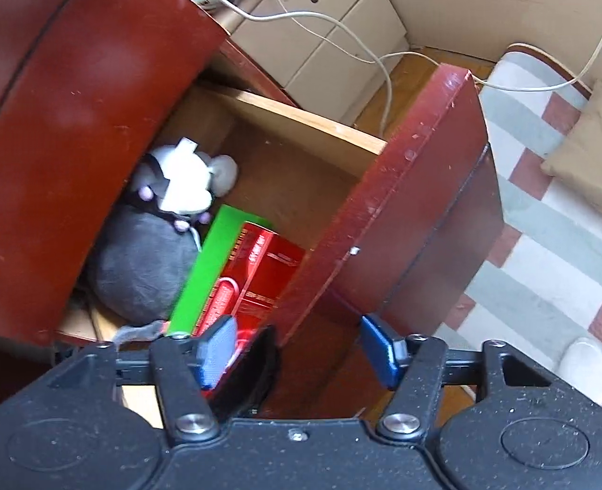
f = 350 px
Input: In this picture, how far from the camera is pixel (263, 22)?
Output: Approximately 46.3 cm.
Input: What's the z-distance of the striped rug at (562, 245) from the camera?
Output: Approximately 37.4 cm.
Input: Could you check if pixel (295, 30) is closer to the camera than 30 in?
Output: Yes.
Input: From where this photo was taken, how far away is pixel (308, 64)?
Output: Approximately 54.8 cm.
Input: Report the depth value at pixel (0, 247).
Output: Approximately 19.8 cm.
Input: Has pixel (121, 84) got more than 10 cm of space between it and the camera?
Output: Yes.
